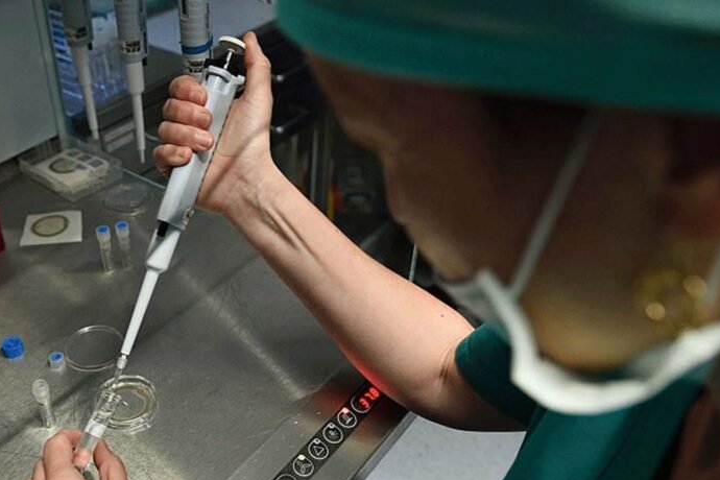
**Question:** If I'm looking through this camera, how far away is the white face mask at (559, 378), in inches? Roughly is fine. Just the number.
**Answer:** 22

